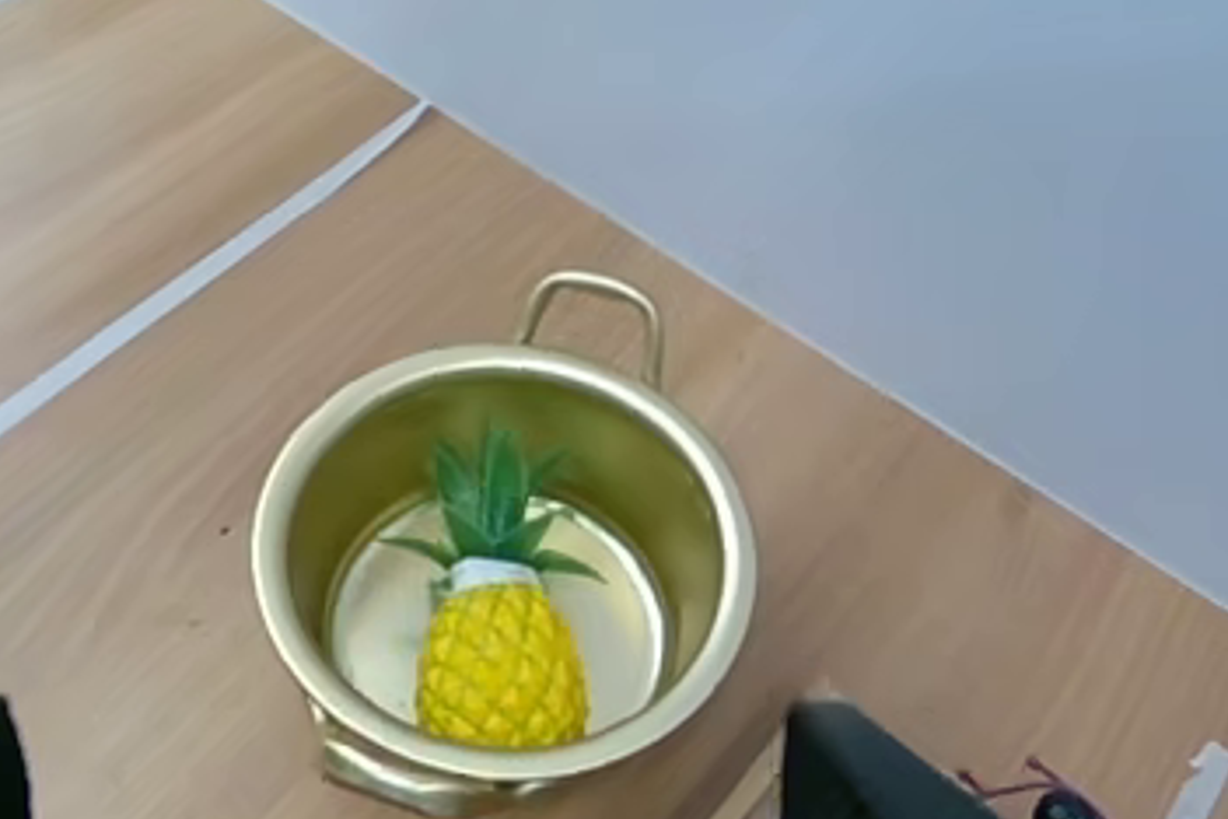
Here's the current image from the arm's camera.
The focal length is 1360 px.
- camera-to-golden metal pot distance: 50.3 centimeters
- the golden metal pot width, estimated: 16.3 centimeters
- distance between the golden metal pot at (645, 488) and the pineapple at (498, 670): 10.2 centimeters
